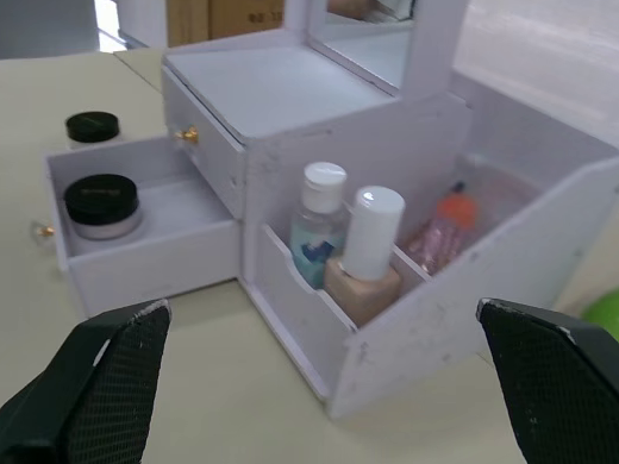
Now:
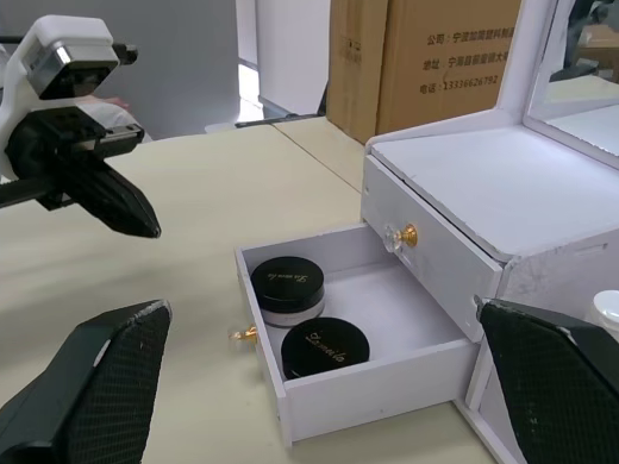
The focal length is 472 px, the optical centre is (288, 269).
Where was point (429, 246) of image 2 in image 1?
[204, 142]
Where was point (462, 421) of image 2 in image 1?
[244, 295]
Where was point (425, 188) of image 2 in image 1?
[199, 90]
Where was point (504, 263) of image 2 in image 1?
[244, 145]
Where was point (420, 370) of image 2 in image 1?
[197, 247]
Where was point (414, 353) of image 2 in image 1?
[189, 232]
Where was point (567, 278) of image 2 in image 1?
[303, 161]
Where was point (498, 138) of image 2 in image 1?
[279, 54]
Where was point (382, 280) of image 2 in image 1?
[188, 187]
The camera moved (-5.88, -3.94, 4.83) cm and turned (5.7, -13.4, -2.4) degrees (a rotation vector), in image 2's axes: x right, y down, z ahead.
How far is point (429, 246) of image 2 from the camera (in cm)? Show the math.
In image 1: (204, 142)
Lens distortion: small
Without the rotation = (204, 142) rotated by (-5.7, 13.4, 2.4) degrees = (320, 192)
Shift in x = 320 − 429 = -109 px
Pixels from centre = 320 − 288 = 32 px
Depth = (focal length × move right − pixels from centre × move ahead) ÷ shift = (472 × (-5.88) − 32 × 4.83) ÷ (-109) = (-2775.36 − 154.56) ÷ (-109) = -2929.92 ÷ (-109) = 26.9 cm
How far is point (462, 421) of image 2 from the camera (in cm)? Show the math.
In image 1: (244, 295)
Lens distortion: small
Without the rotation = (244, 295) rotated by (-5.7, 13.4, 2.4) degrees = (353, 343)
Shift in x = 353 − 462 = -109 px
Pixels from centre = 353 − 288 = 65 px
Depth = (focal length × move right − pixels from centre × move ahead) ÷ shift = (472 × (-5.88) − 65 × 4.83) ÷ (-109) = (-2775.36 − 313.95) ÷ (-109) = -3089.31 ÷ (-109) = 28.3 cm
